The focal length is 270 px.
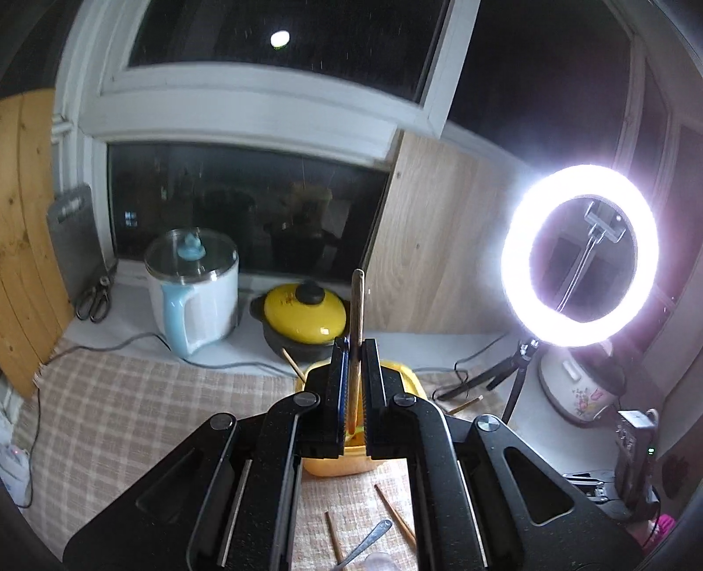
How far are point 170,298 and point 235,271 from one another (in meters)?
0.12

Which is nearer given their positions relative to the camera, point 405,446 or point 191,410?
point 405,446

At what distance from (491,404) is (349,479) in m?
0.34

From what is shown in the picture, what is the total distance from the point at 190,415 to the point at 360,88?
0.58 meters

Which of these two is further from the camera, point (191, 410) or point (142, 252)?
point (142, 252)

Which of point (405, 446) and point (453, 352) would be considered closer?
point (405, 446)

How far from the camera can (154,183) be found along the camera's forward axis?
425mm

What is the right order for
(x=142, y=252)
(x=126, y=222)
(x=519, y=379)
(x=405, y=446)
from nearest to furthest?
(x=405, y=446) → (x=519, y=379) → (x=126, y=222) → (x=142, y=252)

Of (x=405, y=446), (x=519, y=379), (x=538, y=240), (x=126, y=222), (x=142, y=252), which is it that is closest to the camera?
(x=405, y=446)

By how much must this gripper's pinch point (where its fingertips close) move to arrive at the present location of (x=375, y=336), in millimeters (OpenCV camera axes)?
(50, 90, 442)

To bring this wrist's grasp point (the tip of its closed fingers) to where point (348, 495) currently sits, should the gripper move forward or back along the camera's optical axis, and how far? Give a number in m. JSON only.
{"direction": "forward", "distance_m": 0.142}

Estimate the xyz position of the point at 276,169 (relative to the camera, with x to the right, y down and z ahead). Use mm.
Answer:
(-147, -208, 478)

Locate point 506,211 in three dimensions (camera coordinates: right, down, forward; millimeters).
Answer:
(343, -149, 520)

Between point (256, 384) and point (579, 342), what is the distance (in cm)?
51.2

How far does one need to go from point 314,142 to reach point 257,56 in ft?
0.65

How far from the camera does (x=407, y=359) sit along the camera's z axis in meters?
0.54

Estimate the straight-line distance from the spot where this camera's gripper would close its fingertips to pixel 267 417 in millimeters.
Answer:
68

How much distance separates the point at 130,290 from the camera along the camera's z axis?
1.480 feet

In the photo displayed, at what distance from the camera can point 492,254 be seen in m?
0.56

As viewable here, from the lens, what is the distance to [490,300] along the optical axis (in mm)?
632

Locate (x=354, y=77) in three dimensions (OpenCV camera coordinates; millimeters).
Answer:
(4, -350, 378)

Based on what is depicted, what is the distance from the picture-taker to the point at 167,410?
0.29 metres

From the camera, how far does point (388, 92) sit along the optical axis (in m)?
0.40

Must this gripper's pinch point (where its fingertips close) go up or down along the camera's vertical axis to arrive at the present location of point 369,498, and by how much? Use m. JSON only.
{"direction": "down", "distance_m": 0.261}

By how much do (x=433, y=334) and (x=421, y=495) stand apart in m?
0.62

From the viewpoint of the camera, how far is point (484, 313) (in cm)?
64.8

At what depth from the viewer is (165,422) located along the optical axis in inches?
10.79
